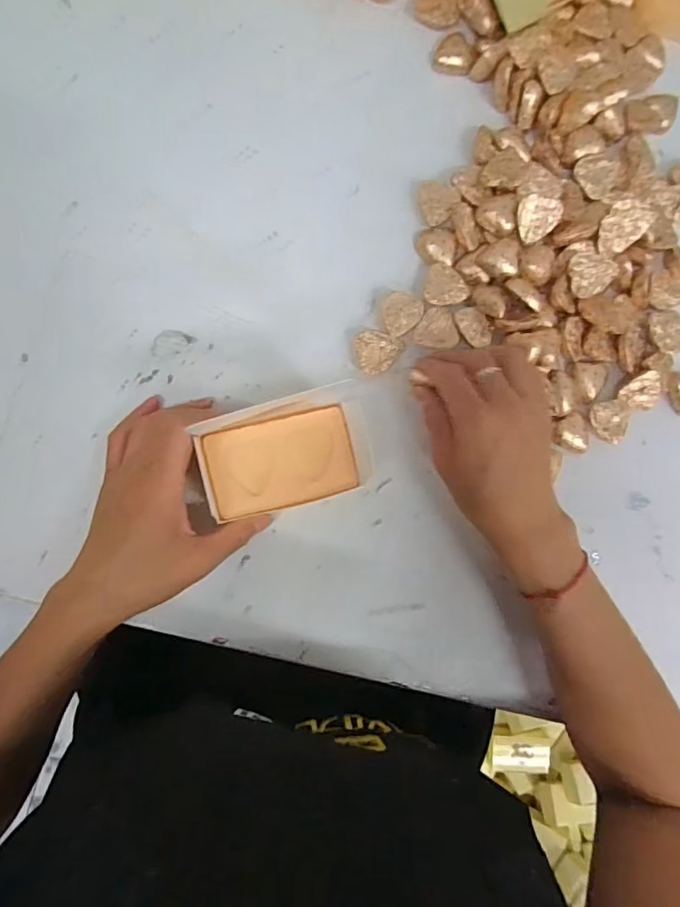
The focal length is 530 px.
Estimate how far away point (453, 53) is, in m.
0.401
